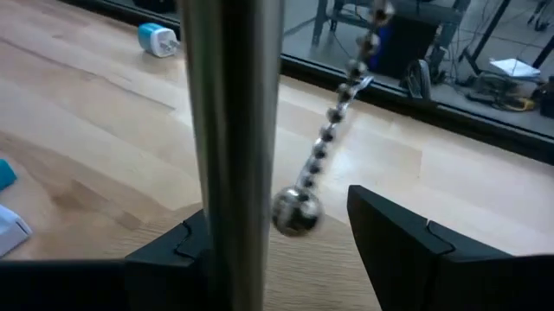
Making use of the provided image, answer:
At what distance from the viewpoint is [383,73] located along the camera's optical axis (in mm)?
2502

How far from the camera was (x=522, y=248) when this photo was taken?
18.0 centimetres

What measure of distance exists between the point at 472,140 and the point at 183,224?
0.285 m

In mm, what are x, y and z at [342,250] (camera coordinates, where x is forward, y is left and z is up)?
(166, -39, -57)

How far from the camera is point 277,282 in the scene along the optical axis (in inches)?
5.84

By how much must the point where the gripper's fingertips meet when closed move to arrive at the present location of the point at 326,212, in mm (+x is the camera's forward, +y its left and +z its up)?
(77, -23, -20)

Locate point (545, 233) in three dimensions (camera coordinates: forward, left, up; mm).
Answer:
(191, -185, -54)

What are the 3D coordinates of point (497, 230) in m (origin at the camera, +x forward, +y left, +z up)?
(0.189, -0.150, -0.052)

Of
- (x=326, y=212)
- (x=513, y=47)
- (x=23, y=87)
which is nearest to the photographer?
(x=326, y=212)

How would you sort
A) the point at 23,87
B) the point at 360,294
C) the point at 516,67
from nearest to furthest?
the point at 360,294, the point at 23,87, the point at 516,67

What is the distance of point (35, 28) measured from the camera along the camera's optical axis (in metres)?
0.363

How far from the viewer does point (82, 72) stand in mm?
289

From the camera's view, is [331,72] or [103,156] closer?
[103,156]

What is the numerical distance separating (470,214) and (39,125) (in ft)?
1.087

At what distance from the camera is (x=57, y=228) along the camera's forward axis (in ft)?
0.515

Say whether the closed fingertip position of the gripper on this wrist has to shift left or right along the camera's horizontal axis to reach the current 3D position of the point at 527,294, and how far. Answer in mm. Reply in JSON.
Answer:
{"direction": "right", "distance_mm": 25}

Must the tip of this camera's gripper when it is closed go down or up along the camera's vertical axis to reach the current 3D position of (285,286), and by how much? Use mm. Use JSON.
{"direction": "down", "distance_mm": 51}

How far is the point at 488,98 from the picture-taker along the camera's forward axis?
2.363 metres

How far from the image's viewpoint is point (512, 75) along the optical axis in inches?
96.22

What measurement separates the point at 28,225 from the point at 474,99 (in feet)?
9.335

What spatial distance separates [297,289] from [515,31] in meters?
4.115

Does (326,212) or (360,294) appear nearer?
(360,294)

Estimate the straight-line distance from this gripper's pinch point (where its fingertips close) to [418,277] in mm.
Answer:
52

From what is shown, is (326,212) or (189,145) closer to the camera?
(326,212)

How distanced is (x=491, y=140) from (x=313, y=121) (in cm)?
16.6

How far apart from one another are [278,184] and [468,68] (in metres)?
3.133

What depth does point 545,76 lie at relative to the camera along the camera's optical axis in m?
2.455
